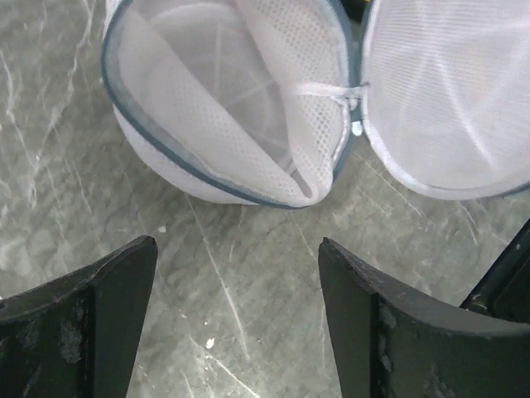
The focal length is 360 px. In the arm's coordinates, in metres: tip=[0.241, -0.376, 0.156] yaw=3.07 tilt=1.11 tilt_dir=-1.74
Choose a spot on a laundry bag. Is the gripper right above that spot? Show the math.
Laundry bag: at (248, 93)
Where the gripper would land: (210, 259)
Error right in the image: about 0.027 m
Error up in the image: about 0.141 m
Image right, in the arm's axes = (cos(yaw), sin(yaw)) = (cos(3.07), sin(3.07)) = (-0.997, 0.072)
Image up, in the arm's axes = (-sin(yaw), cos(yaw)) = (-0.072, -0.997)
Move = error right * image right + error up * image up = 0.027 * (-0.997, 0.072) + 0.141 * (-0.072, -0.997) = (-0.037, -0.139) m
Target = tip + move = (0.241, -0.376) + (-0.037, -0.139) = (0.204, -0.515) m
Distance to move = sqrt((-0.037)^2 + (-0.139)^2) = 0.144 m
Lined up (within 0.02 m)? 0.144 >= 0.02, so no
